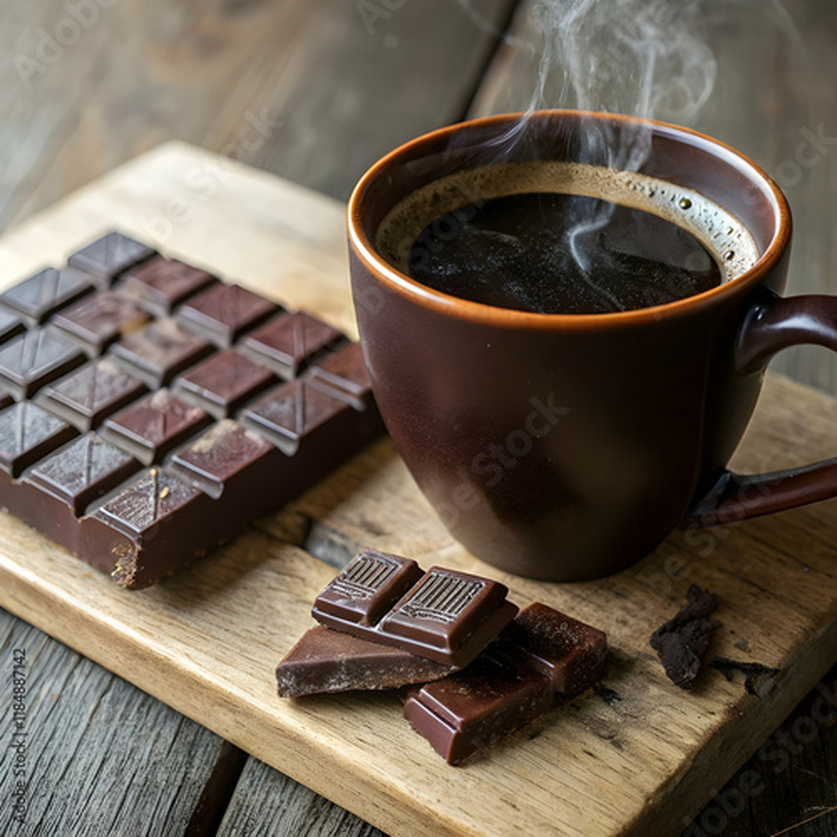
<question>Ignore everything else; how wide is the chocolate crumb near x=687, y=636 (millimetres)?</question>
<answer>10 millimetres</answer>
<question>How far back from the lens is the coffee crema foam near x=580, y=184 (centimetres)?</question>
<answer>36.8 centimetres</answer>
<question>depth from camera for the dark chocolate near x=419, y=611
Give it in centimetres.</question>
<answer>32.2 centimetres</answer>
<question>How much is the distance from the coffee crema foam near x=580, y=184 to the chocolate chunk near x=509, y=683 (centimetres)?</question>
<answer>10.8 centimetres</answer>
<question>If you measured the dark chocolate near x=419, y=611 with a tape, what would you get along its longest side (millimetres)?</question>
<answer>36 millimetres</answer>
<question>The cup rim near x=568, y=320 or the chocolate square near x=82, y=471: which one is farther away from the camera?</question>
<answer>The chocolate square</answer>
